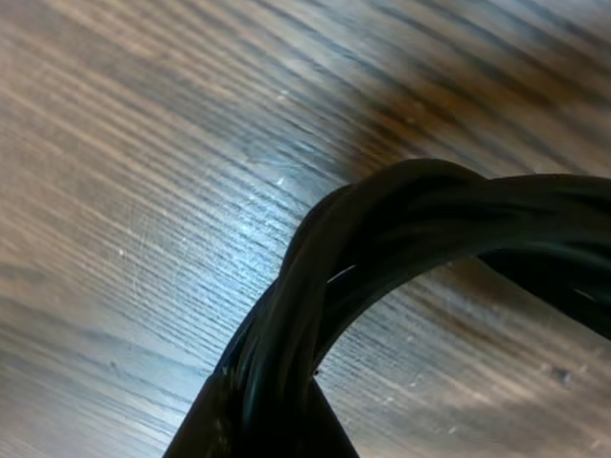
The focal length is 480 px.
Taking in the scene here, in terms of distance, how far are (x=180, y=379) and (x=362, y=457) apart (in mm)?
72

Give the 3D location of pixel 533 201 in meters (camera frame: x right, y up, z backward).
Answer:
(0.042, 0.005, -0.091)

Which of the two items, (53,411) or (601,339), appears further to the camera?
(53,411)

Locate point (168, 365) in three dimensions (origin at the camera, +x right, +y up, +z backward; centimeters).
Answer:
(-5.1, -5.1, -17.4)

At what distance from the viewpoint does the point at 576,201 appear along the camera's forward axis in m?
0.092

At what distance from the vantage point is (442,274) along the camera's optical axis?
13.0cm

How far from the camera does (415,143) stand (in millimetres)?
115

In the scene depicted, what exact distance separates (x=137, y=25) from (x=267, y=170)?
1.90 inches

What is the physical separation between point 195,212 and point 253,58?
0.048 metres

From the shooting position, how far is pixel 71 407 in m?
0.204

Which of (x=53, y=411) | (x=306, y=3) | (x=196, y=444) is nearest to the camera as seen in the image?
(x=196, y=444)

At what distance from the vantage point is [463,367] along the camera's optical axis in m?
0.143

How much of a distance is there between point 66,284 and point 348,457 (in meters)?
0.139

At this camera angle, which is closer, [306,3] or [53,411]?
[306,3]

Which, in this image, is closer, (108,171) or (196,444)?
(196,444)

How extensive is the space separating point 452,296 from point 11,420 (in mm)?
219

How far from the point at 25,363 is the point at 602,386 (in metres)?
0.211

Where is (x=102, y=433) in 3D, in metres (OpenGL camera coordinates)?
(-0.092, -0.092, -0.208)

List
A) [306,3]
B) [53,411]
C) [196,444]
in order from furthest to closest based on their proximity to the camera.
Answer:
[53,411], [306,3], [196,444]

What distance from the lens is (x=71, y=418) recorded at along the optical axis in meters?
0.208

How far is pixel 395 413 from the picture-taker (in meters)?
0.159

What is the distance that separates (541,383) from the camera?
0.139 m

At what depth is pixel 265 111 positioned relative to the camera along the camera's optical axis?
0.391ft
